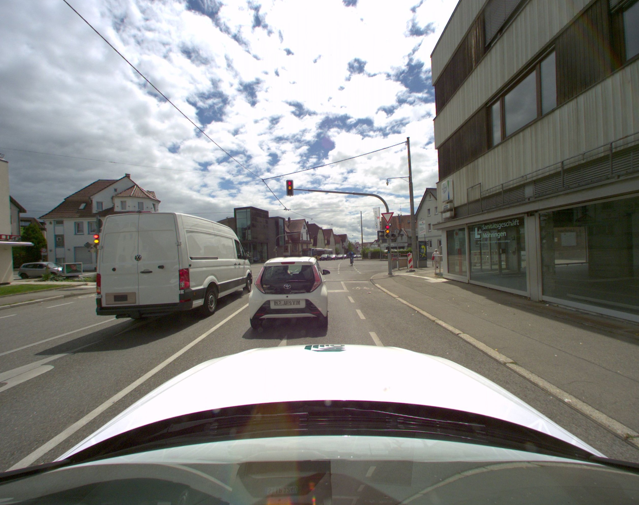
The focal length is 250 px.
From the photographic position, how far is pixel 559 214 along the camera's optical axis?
44.1 ft

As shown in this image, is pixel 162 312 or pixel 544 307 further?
pixel 544 307

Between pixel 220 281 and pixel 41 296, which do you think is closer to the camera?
pixel 220 281

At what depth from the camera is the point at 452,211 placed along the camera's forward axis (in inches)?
399

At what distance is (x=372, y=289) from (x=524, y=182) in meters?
6.00

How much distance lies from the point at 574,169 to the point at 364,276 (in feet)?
37.5

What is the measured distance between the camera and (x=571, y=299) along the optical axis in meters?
5.67

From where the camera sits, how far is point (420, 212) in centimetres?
4850

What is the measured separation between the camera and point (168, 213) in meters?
5.39

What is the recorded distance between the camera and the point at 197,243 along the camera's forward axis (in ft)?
19.6

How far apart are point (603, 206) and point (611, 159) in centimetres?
618

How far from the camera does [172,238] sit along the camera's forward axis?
5350mm

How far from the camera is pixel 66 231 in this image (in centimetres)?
3409

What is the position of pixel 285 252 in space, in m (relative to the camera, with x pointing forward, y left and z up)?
(61.84, 8.51, 0.09)

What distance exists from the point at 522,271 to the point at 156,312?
30.5 ft

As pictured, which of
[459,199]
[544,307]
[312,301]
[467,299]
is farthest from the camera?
[459,199]

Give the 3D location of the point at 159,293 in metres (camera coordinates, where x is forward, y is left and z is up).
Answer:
(5.23, 3.40, -0.87)

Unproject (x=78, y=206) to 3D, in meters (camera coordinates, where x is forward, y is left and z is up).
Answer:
(34.97, 34.06, 6.44)

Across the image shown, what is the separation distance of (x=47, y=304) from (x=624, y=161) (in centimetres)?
1744

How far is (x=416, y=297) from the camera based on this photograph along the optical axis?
312 inches

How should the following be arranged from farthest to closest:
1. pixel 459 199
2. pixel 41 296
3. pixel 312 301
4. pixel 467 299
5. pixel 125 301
pixel 41 296, pixel 459 199, pixel 467 299, pixel 125 301, pixel 312 301

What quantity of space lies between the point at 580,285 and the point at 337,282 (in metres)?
8.91

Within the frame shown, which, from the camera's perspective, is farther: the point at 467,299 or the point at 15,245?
the point at 15,245
